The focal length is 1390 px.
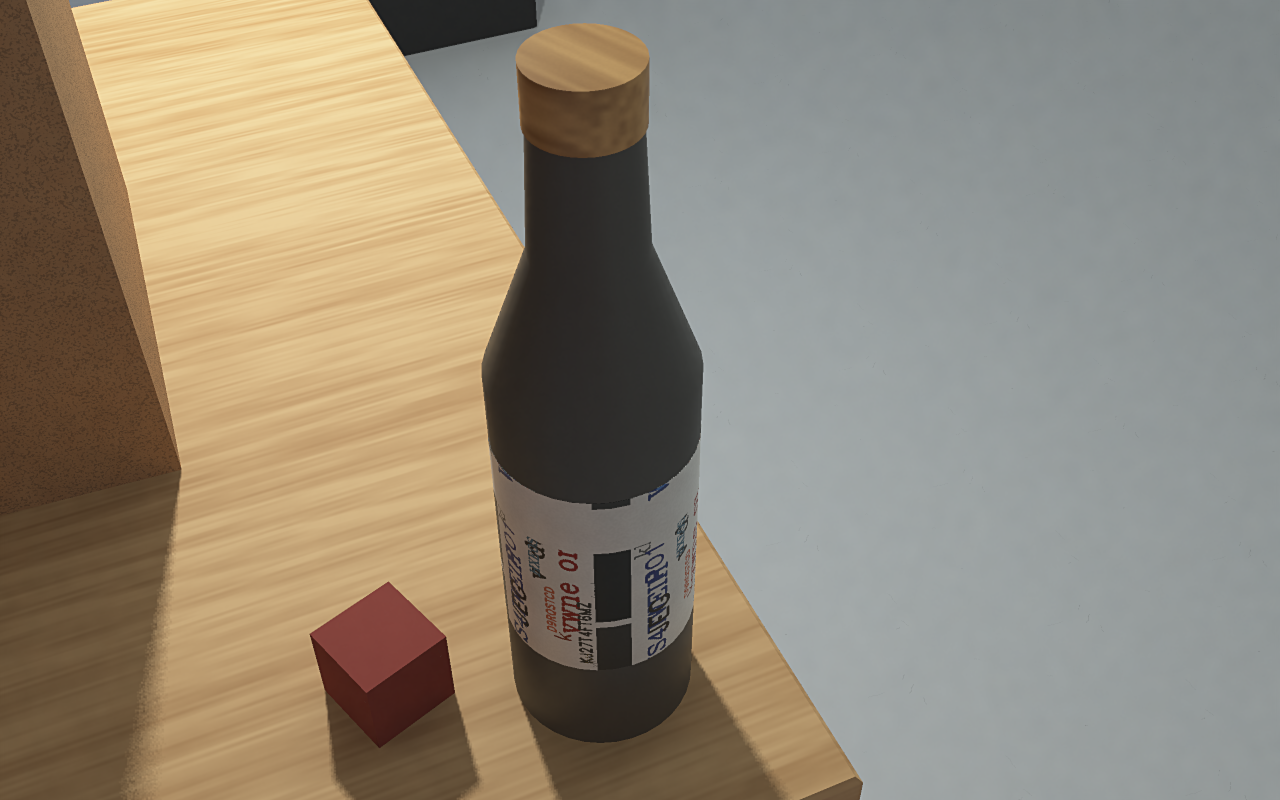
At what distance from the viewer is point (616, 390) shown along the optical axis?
0.35 m

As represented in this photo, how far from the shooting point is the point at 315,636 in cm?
44.2

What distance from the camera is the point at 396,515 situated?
52.0 centimetres

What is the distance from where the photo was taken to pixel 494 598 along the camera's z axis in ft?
1.61

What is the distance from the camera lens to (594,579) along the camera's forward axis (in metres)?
0.39

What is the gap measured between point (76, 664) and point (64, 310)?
0.12 m

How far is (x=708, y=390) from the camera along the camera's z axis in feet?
4.90

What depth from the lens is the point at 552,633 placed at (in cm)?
41.4

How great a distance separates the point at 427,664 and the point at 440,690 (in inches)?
0.69

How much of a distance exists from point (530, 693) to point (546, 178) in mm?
194

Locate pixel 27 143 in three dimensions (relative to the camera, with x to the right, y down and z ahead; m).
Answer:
(-0.189, -0.079, 0.430)

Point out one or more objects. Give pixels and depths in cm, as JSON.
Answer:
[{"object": "block", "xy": [383, 663], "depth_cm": 43.4}]

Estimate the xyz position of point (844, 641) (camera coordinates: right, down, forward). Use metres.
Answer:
(0.184, 0.218, 1.253)

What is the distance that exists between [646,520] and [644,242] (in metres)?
0.08

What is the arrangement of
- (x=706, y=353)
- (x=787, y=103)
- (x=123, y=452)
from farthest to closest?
1. (x=787, y=103)
2. (x=706, y=353)
3. (x=123, y=452)

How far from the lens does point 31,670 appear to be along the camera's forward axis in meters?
0.47

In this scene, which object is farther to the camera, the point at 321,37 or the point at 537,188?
the point at 321,37

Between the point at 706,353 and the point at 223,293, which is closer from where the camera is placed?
the point at 223,293
